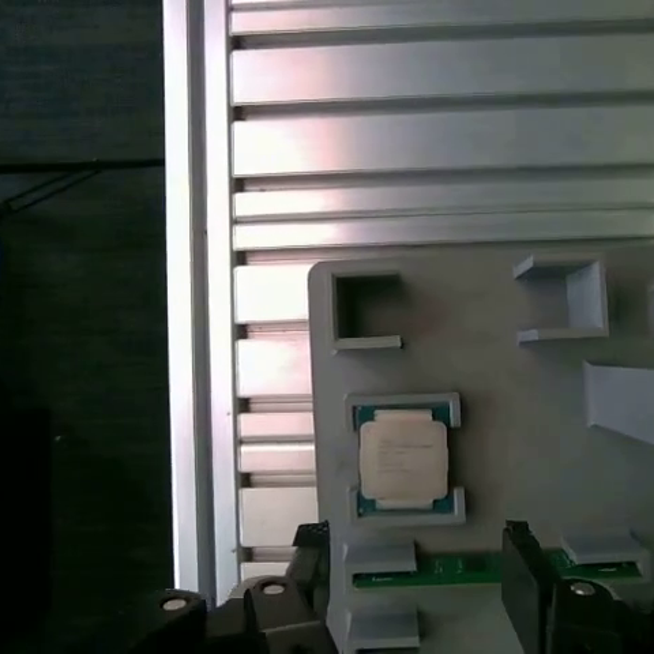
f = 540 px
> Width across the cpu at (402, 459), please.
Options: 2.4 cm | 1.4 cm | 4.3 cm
4.3 cm
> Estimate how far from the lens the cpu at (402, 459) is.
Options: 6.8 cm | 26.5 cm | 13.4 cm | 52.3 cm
26.5 cm
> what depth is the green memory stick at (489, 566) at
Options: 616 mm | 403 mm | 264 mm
264 mm
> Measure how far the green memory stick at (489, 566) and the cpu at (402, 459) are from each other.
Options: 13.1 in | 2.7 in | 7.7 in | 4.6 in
2.7 in
